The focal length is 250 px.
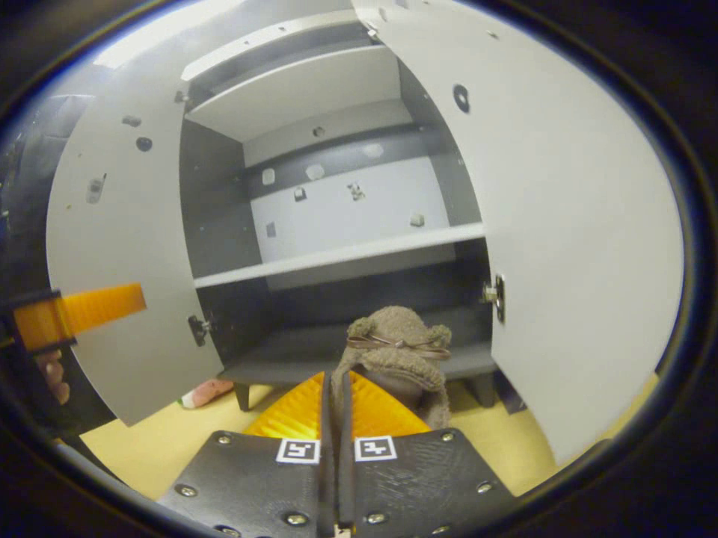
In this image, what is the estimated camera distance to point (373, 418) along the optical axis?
0.289 ft

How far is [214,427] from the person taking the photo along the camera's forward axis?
12.30 inches

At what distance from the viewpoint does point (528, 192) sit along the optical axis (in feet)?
0.478

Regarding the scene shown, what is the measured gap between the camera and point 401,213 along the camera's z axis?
1.828 ft

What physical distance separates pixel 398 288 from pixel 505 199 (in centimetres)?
38.5

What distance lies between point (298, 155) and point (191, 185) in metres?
0.306

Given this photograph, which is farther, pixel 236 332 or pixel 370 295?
pixel 370 295

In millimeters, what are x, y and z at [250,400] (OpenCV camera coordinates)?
(-236, 337, 421)

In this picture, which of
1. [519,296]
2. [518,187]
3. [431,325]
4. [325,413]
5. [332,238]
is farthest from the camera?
[332,238]

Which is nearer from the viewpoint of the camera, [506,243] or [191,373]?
[506,243]

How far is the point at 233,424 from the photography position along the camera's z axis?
1.081ft

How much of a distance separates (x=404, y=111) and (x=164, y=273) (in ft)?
2.252

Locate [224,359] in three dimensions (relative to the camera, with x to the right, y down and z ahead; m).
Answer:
(-0.254, 0.197, 0.378)

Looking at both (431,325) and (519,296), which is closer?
(519,296)

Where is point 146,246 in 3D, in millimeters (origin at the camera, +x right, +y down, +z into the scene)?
(-326, -43, 263)

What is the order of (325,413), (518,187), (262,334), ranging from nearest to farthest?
(325,413)
(518,187)
(262,334)

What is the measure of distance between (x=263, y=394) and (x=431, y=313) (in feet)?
1.423

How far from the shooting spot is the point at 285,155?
576 millimetres

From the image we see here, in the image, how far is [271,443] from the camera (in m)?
0.057

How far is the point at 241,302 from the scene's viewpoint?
0.486 meters

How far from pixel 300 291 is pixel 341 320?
134mm

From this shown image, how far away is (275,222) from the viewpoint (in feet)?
2.015

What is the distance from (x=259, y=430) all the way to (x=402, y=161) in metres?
0.614
